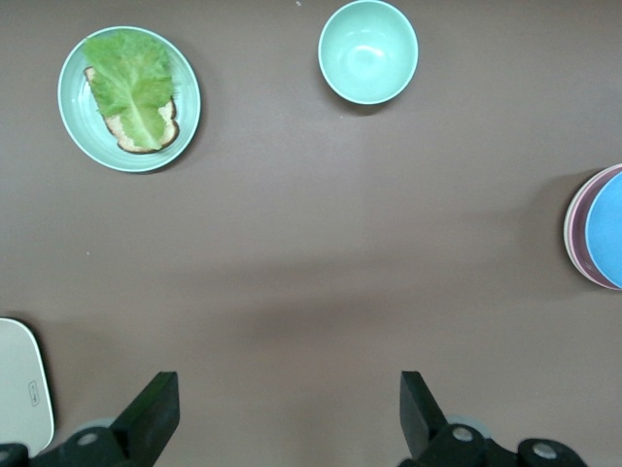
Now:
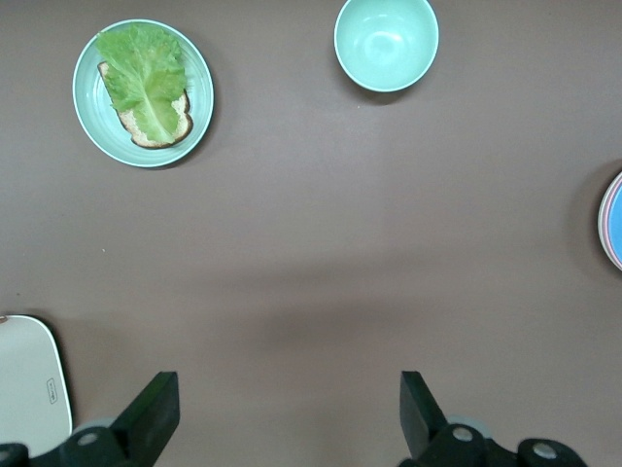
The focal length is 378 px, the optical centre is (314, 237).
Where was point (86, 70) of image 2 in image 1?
[71, 75]
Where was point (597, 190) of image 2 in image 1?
[563, 200]
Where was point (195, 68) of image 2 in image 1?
[182, 76]
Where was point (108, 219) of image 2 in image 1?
[93, 222]
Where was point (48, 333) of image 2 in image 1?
[29, 335]
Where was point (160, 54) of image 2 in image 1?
[148, 62]
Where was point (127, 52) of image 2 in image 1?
[114, 58]
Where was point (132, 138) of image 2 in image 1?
[118, 143]
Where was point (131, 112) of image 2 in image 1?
[118, 117]
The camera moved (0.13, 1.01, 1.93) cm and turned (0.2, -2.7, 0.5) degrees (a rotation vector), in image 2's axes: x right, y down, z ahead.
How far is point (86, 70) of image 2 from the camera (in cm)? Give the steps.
Match in image 1: (71, 75)
Lens distortion: small
Without the rotation = (71, 75) rotated by (-0.2, 2.7, -0.5) degrees = (94, 83)
Parallax in y = 83 - 70 = 13 px
Pixels from centre = 83 - 237 = -154 px
Depth = (focal length * move down - pixels from centre * move ahead) / parallax = (378 * 1.01 - (-154) * 1.93) / 13 = (381.78 - (-297.22)) / 13 = 679 / 13 = 52.2 cm
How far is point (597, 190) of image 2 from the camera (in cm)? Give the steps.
Match in image 1: (563, 200)
Lens distortion: small
Without the rotation = (563, 200) rotated by (-0.2, 2.7, -0.5) degrees = (589, 198)
Parallax in x = 589 - 597 = -8 px, too small to triangulate
Depth by eye ≈ 55.5 cm
